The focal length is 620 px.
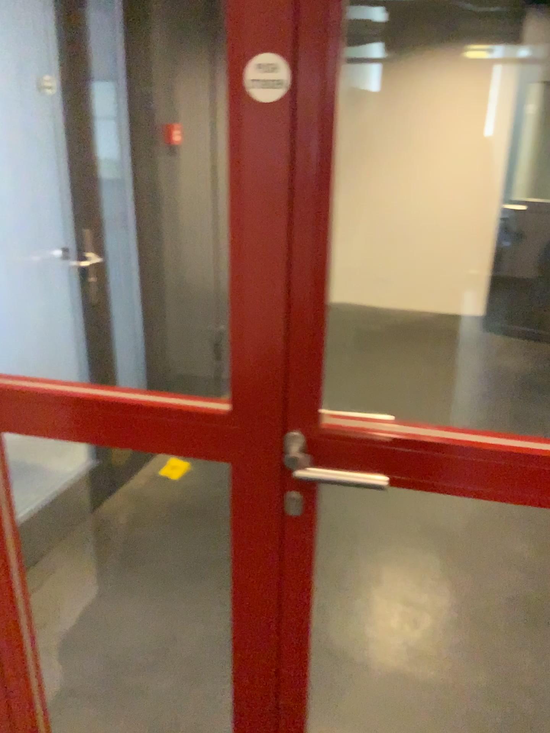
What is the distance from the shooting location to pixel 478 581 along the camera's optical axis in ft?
7.41

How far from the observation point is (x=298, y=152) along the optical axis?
836mm

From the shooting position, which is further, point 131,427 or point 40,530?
point 40,530

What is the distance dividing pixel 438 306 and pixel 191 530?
1.33 m

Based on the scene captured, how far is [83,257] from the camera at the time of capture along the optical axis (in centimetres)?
226

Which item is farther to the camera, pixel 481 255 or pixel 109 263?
pixel 109 263

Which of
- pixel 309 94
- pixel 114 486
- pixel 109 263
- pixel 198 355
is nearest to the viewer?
pixel 309 94

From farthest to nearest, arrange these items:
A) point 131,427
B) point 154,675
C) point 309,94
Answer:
point 154,675, point 131,427, point 309,94

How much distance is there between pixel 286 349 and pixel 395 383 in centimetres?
307

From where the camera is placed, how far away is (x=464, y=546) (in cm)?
244

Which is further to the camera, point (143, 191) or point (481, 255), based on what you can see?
point (143, 191)

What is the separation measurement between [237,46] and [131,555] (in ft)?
6.50

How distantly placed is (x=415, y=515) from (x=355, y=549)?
1.19ft

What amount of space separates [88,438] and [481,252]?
1.32 m

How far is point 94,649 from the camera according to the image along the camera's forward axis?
192cm

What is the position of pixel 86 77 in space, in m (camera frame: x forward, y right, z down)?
(2.22, -0.68, -1.01)

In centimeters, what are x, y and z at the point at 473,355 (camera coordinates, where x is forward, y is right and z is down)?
(440, 141, -2)

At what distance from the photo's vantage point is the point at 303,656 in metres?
1.17

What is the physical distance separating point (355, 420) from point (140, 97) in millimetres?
2202

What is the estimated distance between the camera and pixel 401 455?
97 centimetres

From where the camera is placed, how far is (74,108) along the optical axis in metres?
2.21

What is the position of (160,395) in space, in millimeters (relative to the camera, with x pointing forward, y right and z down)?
(1066, -195, 63)

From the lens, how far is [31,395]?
109 centimetres
